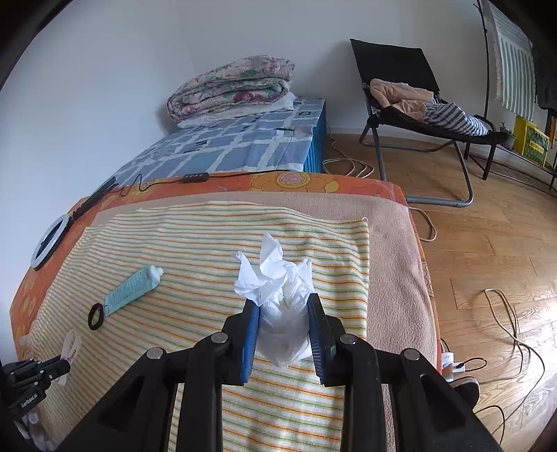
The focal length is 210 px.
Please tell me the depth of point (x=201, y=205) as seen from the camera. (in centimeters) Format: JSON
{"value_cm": 30.4}
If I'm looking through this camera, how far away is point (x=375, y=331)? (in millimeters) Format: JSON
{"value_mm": 166}
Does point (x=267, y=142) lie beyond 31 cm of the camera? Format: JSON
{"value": true}
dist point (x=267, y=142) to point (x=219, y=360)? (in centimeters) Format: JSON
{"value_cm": 61.7}
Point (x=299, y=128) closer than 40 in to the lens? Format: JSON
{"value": true}
